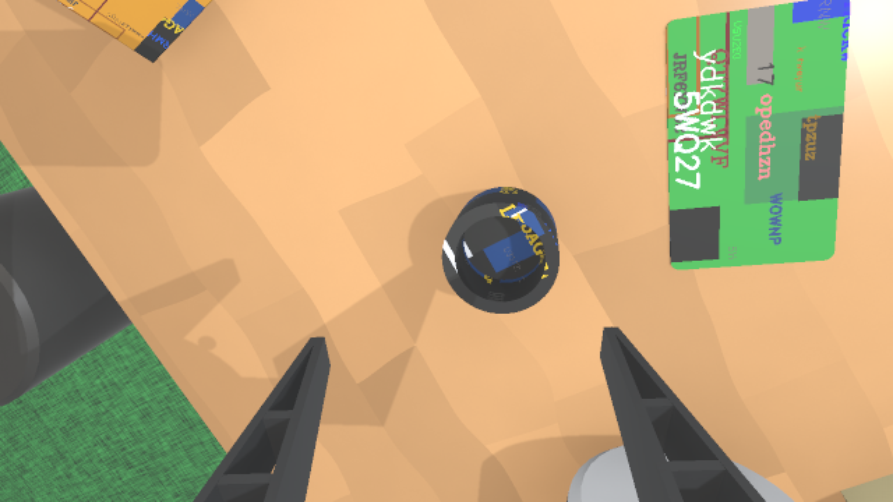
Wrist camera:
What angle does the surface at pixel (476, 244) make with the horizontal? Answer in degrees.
0°
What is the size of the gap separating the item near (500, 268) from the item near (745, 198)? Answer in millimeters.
40 mm
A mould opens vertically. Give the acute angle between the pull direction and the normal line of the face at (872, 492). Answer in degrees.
90°
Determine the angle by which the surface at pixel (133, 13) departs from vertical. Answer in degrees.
48°
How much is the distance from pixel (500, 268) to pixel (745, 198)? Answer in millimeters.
88 mm
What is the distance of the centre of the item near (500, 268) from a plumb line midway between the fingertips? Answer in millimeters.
4 mm
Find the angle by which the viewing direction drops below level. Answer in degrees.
69°
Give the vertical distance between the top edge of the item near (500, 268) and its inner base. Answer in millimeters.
20 mm
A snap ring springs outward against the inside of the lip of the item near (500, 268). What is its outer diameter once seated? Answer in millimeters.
30 mm
